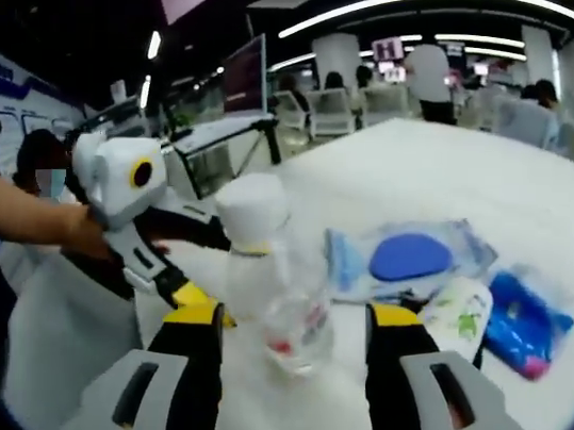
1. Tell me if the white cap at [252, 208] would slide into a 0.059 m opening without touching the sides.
Yes.
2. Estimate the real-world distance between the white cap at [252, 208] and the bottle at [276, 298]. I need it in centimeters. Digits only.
4.7
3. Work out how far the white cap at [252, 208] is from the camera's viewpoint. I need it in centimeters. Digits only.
8.8
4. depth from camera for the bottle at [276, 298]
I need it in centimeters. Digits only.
10.2
